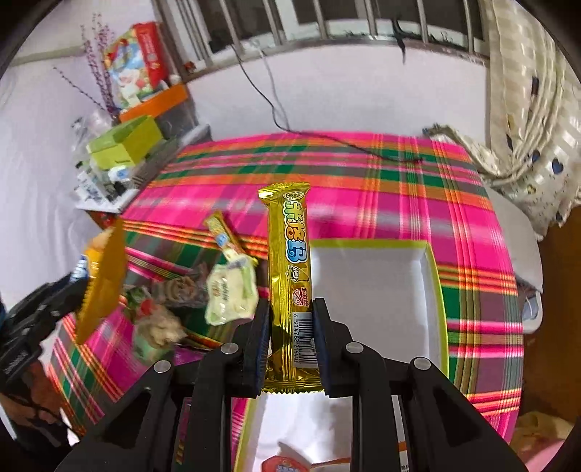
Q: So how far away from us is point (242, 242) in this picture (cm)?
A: About 29.5 cm from the camera.
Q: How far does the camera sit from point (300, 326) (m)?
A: Close to 0.107 m.
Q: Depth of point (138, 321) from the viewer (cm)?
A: Roughly 18.3 cm from the viewpoint.
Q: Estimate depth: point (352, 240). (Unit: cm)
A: Approximately 21.8 cm.
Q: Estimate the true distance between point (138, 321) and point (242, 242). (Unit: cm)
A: It comes to 16.8 cm.
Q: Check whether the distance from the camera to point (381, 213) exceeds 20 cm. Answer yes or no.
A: Yes
